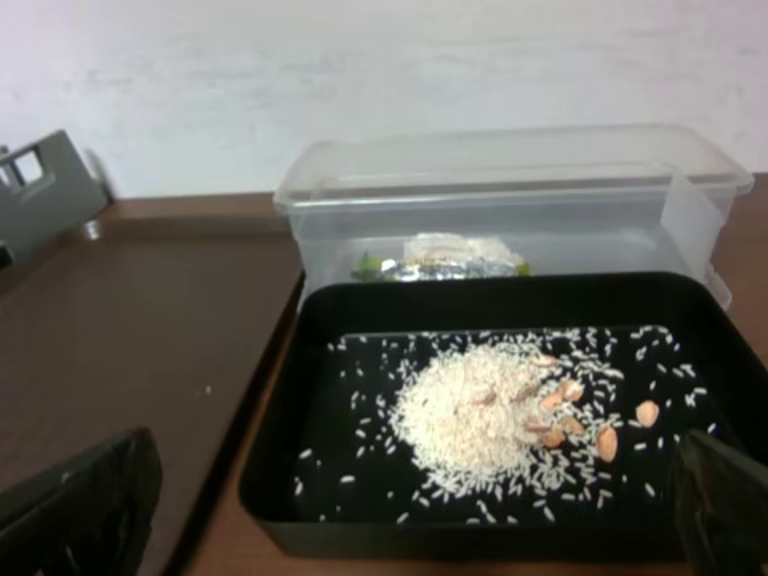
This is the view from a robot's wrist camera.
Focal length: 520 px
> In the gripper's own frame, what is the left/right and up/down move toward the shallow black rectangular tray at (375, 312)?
left: 0.026 m; down: 0.105 m
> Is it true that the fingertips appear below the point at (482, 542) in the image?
no
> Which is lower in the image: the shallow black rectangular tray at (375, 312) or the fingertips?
the fingertips
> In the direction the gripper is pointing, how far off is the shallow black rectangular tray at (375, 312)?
about 0.266 m
